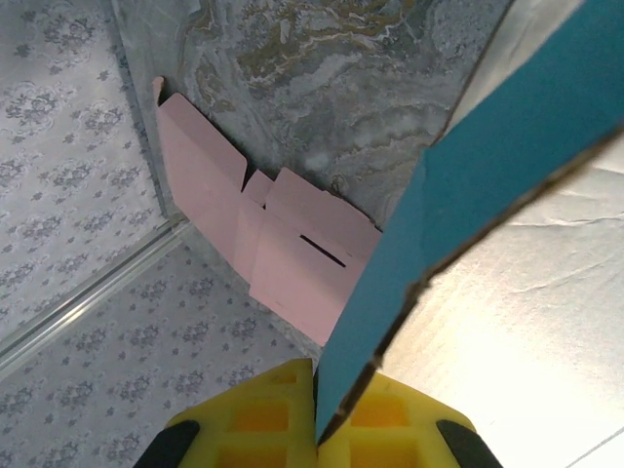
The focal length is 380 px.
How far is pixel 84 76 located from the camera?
1.367 ft

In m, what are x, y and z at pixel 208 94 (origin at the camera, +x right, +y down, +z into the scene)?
(-0.095, -0.127, 0.343)

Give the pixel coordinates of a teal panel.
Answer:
[468, 166]

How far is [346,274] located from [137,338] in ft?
1.600

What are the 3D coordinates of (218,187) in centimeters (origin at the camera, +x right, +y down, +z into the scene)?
(-9.8, -4.9, 39.5)

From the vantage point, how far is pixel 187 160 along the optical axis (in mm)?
417

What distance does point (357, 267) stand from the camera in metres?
0.329

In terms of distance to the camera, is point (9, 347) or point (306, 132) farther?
point (9, 347)

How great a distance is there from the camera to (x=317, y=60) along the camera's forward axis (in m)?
0.237

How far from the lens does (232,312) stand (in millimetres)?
718

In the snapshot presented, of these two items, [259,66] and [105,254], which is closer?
[259,66]

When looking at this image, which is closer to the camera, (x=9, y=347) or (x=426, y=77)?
(x=426, y=77)

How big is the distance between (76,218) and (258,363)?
1.239ft

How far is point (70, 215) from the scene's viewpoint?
0.540 meters

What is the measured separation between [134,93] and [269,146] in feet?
0.871

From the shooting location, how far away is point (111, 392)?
24.41 inches

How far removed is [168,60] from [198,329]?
0.484 meters

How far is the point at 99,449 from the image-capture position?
0.580 metres
